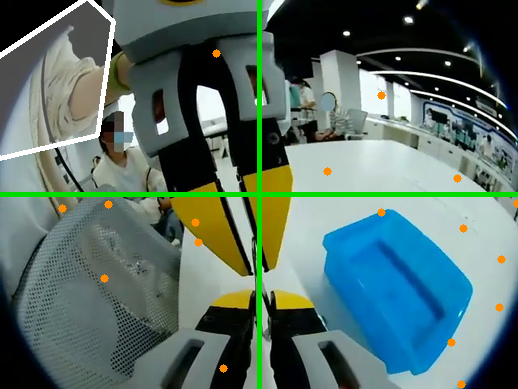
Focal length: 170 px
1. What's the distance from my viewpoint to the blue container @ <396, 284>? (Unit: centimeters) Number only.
13.8
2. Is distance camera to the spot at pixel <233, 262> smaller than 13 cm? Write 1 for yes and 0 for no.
1
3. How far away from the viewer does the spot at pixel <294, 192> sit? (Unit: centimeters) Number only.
34.9
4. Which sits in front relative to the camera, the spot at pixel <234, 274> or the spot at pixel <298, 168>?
spot at pixel <234, 274>
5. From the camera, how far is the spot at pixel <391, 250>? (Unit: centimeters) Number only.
17.6
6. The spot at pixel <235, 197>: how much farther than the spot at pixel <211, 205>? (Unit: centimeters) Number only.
29.4
